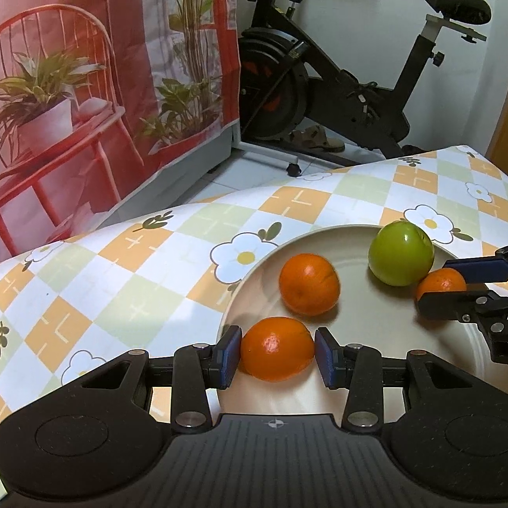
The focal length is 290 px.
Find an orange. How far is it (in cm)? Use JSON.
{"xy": [309, 284], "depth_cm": 17.2}
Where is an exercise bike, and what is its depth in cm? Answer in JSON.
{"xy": [279, 94], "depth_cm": 101.3}
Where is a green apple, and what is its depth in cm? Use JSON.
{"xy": [400, 256], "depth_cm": 18.1}
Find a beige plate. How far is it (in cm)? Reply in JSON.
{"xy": [374, 314], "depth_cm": 19.5}
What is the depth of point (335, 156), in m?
1.19
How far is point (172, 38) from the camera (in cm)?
60.8
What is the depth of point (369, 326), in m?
0.19
